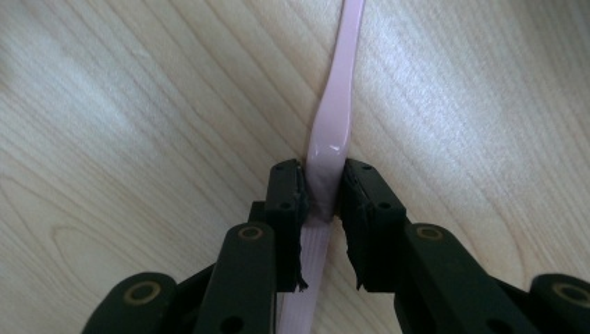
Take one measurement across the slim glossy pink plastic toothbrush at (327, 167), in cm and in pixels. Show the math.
Physical size: about 1.0 cm
Edges: (307, 164), (341, 170)
Apparent size = sqrt((341 - 307)^2 + (170 - 164)^2) = 35 px
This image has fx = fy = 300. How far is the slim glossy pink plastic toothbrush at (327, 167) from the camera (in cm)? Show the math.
Distance = focal length * physical size / apparent size = 300 * 1.0 / 35 = 8.6 cm
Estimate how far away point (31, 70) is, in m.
0.101
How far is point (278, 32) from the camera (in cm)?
9.5
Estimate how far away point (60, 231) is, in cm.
11.9
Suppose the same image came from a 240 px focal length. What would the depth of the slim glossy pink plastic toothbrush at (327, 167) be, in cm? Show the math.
Distance = focal length * physical size / apparent size = 240 * 1.0 / 35 = 6.9 cm
